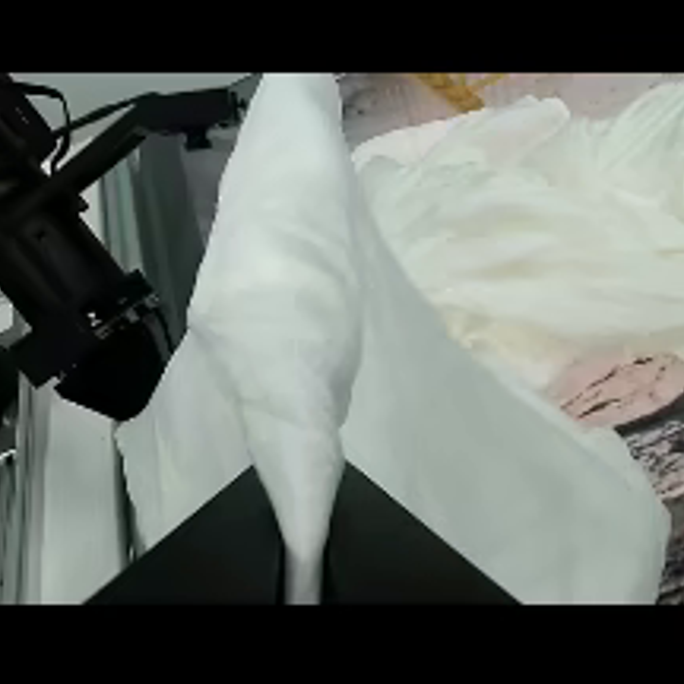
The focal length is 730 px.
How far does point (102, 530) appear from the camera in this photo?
53.5cm

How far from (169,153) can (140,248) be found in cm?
22.7

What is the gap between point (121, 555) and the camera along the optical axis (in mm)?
512

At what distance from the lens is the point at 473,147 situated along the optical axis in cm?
67.5

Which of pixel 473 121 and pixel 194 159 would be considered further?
pixel 194 159

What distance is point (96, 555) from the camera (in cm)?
51.8

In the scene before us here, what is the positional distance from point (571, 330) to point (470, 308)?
71 millimetres

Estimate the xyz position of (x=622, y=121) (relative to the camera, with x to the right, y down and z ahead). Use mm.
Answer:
(234, -184, 636)

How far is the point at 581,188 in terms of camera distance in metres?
0.578

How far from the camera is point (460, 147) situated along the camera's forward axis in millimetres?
676

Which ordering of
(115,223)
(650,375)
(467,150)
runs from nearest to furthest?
(650,375) → (467,150) → (115,223)

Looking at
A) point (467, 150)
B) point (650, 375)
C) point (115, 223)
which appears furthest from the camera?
point (115, 223)

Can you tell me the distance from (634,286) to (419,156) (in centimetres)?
27.4

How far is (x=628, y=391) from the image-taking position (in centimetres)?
48.1

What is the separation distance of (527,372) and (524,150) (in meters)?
0.236

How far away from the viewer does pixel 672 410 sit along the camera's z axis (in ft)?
1.548

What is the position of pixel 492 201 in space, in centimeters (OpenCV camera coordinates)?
(10.8, -10.1, 53.7)

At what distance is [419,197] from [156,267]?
1.263 feet

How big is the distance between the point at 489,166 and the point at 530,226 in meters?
0.147

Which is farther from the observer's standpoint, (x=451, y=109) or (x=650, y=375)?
(x=451, y=109)

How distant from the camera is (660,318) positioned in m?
0.488

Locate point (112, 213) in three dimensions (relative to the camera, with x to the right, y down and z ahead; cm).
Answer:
(-31.0, -17.3, 97.3)

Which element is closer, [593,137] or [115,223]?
[593,137]
